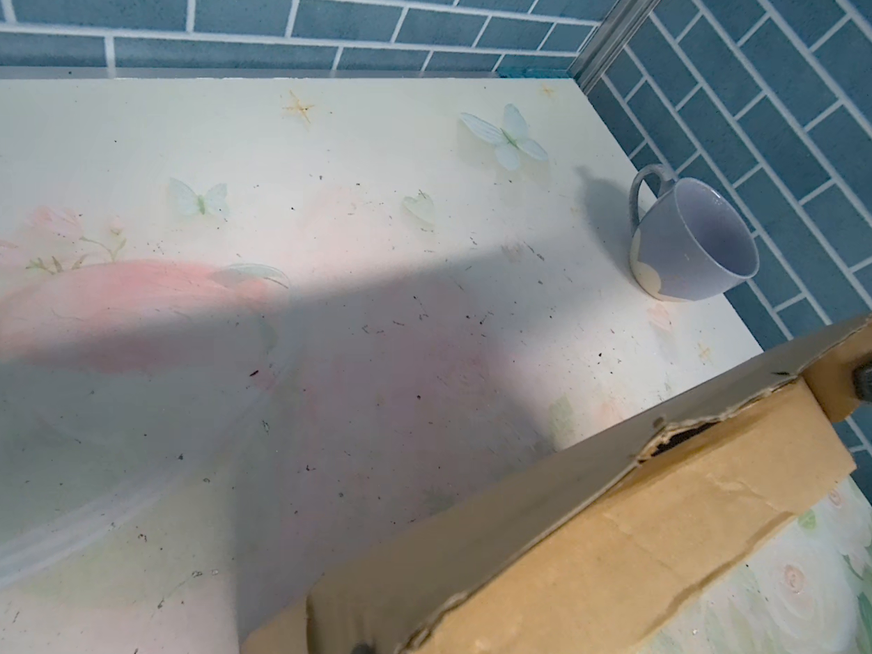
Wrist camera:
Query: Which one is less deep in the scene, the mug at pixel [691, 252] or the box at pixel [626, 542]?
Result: box
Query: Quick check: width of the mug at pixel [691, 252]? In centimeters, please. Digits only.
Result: 12.8
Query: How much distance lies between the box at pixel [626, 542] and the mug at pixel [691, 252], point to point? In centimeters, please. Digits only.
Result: 42.2
